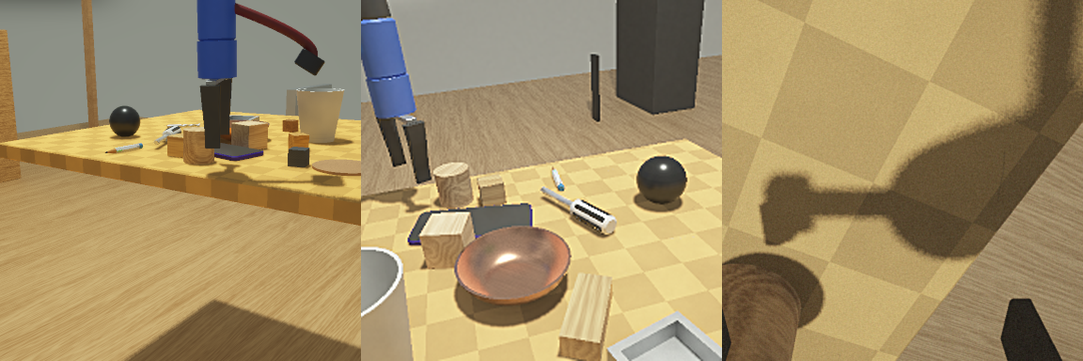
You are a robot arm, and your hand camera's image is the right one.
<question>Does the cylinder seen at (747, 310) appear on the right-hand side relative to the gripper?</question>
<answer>no</answer>
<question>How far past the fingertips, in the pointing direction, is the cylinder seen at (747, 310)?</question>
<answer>2.1 cm</answer>
